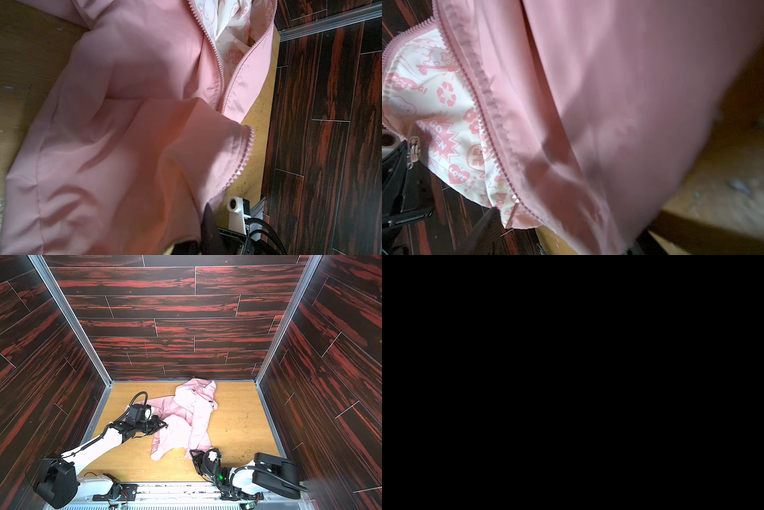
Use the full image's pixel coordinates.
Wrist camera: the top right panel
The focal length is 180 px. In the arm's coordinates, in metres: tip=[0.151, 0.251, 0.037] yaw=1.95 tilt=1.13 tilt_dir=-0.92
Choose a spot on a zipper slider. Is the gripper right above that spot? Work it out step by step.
Zipper slider: pixel (414, 147)
Where the gripper would land: (553, 215)
Offset right in the image ≈ -0.152 m
Offset up in the image ≈ -0.061 m (measured in the arm's xy plane; from this camera angle, the point appears above the landing spot)
Image right, in the arm's axes = (cos(yaw), sin(yaw)) = (cos(1.95), sin(1.95)) = (-0.370, 0.929)
Image up, in the arm's axes = (-sin(yaw), cos(yaw)) = (-0.929, -0.370)
Move = offset right × image right + offset up × image up = -0.152 × (-0.370, 0.929) + (-0.061) × (-0.929, -0.370) = (0.113, -0.119) m
Goal = tip + move = (0.151, 0.251) + (0.113, -0.119) = (0.264, 0.132) m
Length of the move = √(0.113² + (-0.119)²) = 0.164 m
Lined up (within 0.02 m)? 0.164 ≥ 0.02, so no
